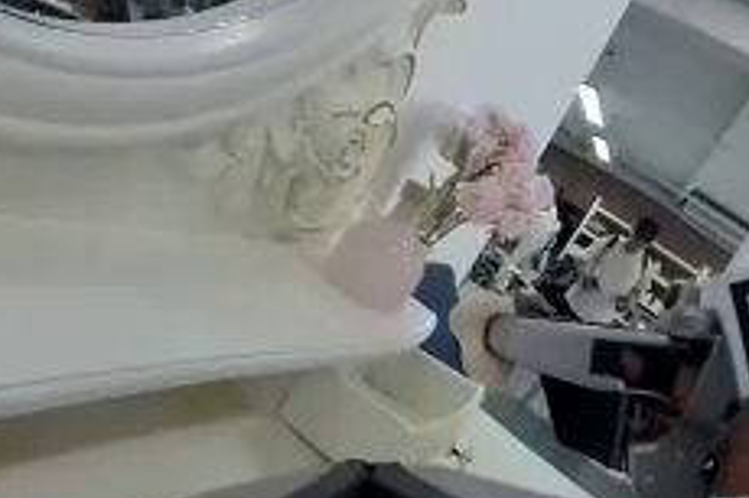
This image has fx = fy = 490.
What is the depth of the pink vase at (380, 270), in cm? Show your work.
Real size ≈ 8.0 cm
Edge pixels: (360, 221), (396, 308)
Size in pixels = √((396 − 360)² + (308 − 221)²) = 94 px
Distance from the camera = focal length × real size ÷ size in pixels = 490 × 8.0 ÷ 94 = 41.7 cm
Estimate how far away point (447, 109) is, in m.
0.542
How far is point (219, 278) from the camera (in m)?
0.311
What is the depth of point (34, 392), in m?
0.151
